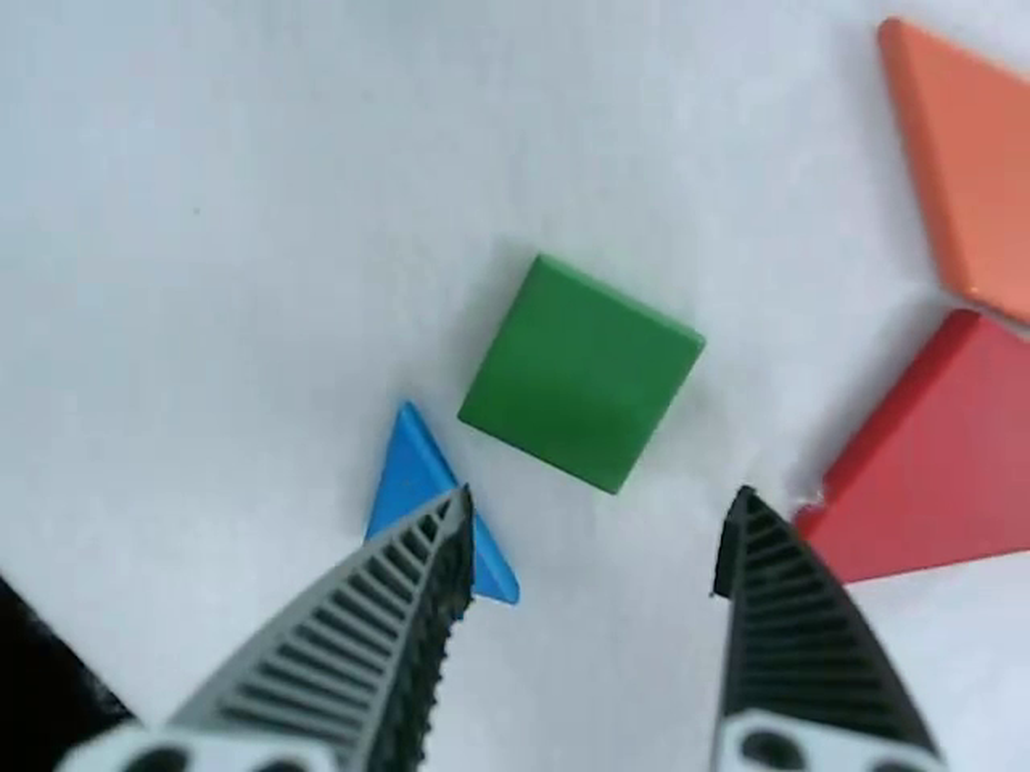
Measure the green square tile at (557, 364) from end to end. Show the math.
Real span: about 3.6 cm
Edge pixels: (496, 333), (662, 418)
Span in the image = sqrt((662 - 496)^2 + (418 - 333)^2) = 186 px
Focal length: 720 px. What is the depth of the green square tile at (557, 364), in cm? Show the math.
Distance from the camera = focal length * real span / span in the image = 720 * 3.6 / 186 = 13.9 cm
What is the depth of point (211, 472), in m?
0.156
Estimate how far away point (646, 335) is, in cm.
13.5
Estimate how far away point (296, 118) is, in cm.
13.7
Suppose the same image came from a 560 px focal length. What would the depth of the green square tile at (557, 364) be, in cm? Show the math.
Distance from the camera = focal length * real span / span in the image = 560 * 3.6 / 186 = 10.8 cm
